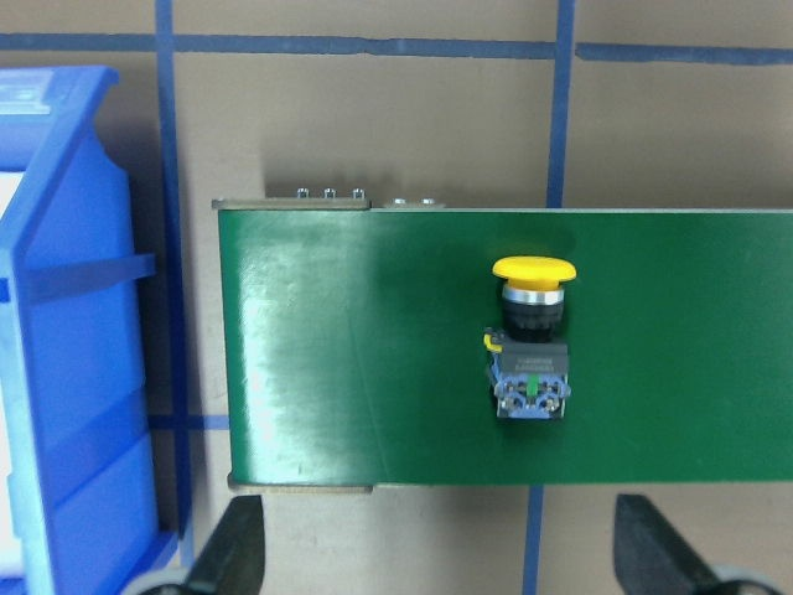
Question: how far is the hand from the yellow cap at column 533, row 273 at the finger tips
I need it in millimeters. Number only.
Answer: 162

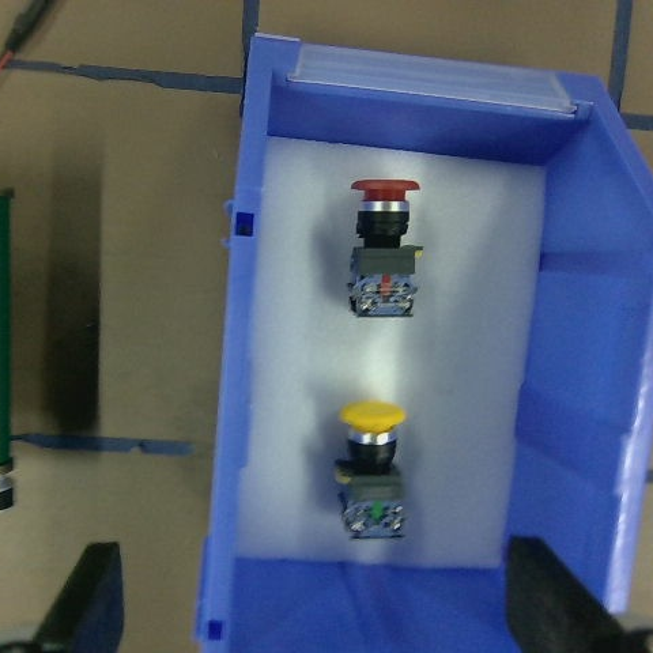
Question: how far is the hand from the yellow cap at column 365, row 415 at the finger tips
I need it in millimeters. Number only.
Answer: 213

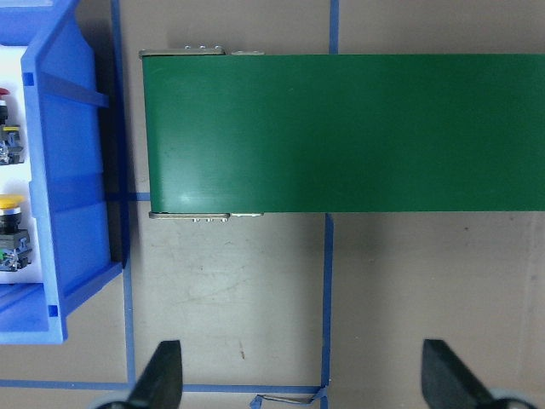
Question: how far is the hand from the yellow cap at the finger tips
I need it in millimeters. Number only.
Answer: 411

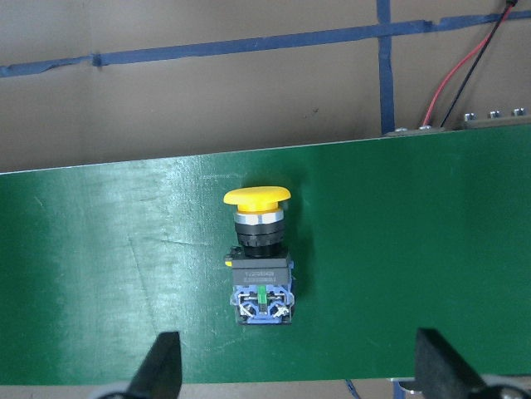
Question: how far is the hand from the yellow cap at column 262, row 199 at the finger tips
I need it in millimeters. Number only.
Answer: 86

